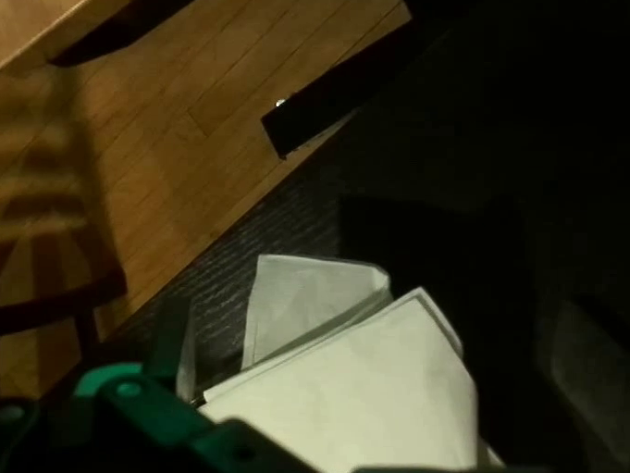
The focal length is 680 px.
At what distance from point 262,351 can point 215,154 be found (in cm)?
102.3

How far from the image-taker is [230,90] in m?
1.272

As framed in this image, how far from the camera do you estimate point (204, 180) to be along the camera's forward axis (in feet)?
4.185

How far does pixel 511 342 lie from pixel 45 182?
1271mm

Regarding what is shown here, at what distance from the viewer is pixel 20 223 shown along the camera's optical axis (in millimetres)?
1429

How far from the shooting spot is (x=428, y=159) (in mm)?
354

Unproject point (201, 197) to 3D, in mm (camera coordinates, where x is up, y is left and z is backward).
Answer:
(74, 217, -1276)

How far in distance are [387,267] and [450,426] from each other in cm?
11.1

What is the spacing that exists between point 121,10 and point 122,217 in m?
0.902

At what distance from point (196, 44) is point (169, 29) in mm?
71

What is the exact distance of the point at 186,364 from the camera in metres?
0.136

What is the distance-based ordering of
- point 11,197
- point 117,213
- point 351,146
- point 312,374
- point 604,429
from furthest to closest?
point 11,197
point 117,213
point 351,146
point 312,374
point 604,429

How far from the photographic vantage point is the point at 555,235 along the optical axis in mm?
336

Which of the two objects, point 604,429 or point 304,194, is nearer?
point 604,429

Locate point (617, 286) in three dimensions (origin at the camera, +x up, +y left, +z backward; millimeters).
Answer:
(-23, -138, -328)

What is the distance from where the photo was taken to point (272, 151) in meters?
1.232

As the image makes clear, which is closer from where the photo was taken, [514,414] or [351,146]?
[514,414]

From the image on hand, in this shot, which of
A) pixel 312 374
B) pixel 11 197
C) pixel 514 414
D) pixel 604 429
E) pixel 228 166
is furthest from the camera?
pixel 11 197

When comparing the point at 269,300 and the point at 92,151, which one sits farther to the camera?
the point at 92,151

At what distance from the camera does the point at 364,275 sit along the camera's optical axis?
290mm

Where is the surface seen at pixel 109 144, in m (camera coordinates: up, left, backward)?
(0.188, 0.421, -1.357)

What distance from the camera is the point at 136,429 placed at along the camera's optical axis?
102 millimetres

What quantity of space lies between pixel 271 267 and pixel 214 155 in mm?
1006
